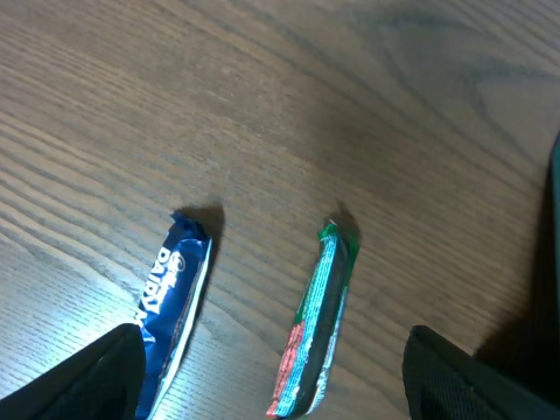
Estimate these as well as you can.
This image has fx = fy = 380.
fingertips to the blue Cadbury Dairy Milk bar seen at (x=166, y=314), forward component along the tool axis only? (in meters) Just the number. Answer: 0.116
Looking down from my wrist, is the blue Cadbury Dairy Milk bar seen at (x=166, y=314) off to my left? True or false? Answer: True
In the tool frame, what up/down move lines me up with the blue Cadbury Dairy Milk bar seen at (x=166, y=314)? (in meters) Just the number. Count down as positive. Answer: 0.093
